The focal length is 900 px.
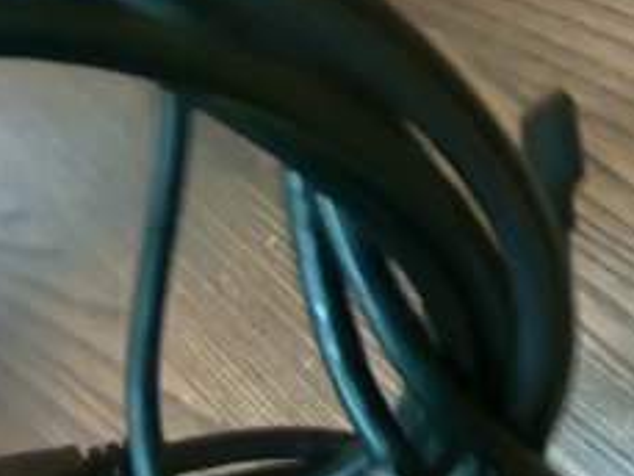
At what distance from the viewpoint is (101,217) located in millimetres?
397

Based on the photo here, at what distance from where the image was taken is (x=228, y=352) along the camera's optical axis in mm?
347

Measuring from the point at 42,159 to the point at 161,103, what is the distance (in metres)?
0.08

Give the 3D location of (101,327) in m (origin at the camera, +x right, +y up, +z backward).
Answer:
(-0.087, -0.037, -0.396)

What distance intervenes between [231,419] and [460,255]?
0.26 metres

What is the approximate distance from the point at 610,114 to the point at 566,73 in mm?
19

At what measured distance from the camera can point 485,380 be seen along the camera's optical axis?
11.2 cm

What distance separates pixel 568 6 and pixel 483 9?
30 mm

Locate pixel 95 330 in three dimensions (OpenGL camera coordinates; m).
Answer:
(-0.090, -0.038, -0.399)

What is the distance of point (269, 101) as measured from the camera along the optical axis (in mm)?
90

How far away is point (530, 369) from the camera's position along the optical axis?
4.31 inches

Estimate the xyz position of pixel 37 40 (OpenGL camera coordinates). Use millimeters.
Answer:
(-25, 18, -87)

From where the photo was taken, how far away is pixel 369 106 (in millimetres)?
94

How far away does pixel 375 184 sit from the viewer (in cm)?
9.6

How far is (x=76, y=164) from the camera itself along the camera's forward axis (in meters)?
0.41

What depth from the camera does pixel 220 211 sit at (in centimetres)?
35.1

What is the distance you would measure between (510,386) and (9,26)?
0.225 ft

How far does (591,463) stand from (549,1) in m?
0.14
